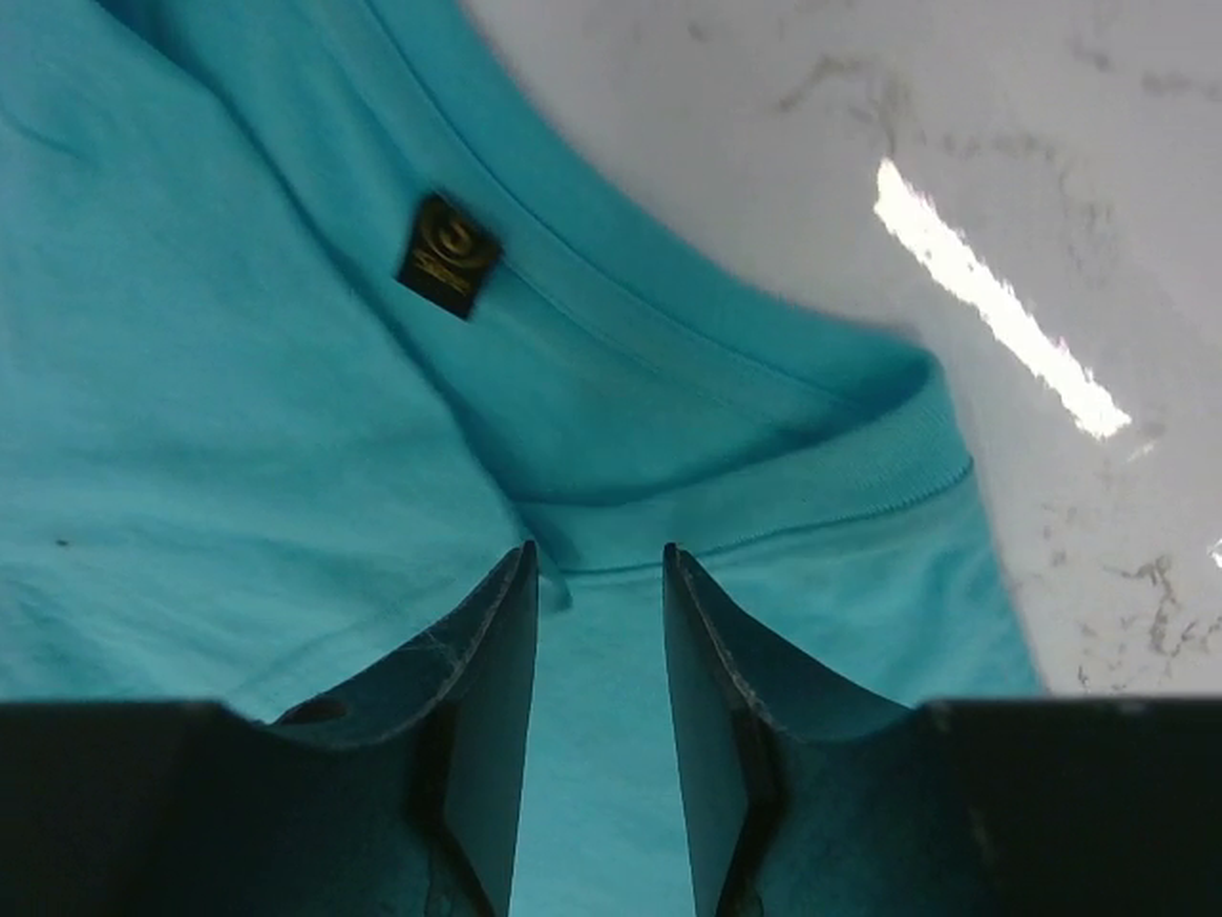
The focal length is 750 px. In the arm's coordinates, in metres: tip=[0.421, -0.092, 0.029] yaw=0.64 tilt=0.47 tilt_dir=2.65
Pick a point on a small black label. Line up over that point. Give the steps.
Small black label: at (451, 256)
Spot straight below the gripper: (610, 533)
Error right in the image ≈ -0.026 m
Error up in the image ≈ 0.059 m
Image right, in the arm's axes = (cos(yaw), sin(yaw)) = (cos(0.64), sin(0.64)) = (0.802, 0.597)
Image up, in the arm's axes = (-sin(yaw), cos(yaw)) = (-0.597, 0.802)
Move = error right * image right + error up * image up = -0.026 * (0.802, 0.597) + 0.059 * (-0.597, 0.802) = (-0.056, 0.032) m
Target = tip + move = (0.421, -0.092) + (-0.056, 0.032) = (0.365, -0.060) m
Distance to move = sqrt((-0.056)^2 + 0.032^2) = 0.064 m
Lined up already (within 0.02 m)? 0.064 >= 0.02, so no
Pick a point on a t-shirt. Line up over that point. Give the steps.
T-shirt: at (270, 459)
Spot straight below the gripper: (610, 533)
Error right in the image ≈ -0.077 m
Error up in the image ≈ 0.012 m
Image right, in the arm's axes = (cos(yaw), sin(yaw)) = (cos(0.64), sin(0.64)) = (0.802, 0.597)
Image up, in the arm's axes = (-sin(yaw), cos(yaw)) = (-0.597, 0.802)
Move = error right * image right + error up * image up = -0.077 * (0.802, 0.597) + 0.012 * (-0.597, 0.802) = (-0.069, -0.036) m
Target = tip + move = (0.421, -0.092) + (-0.069, -0.036) = (0.352, -0.128) m
Distance to move = sqrt((-0.069)^2 + (-0.036)^2) = 0.078 m
Lined up already (within 0.02 m)? 0.078 >= 0.02, so no
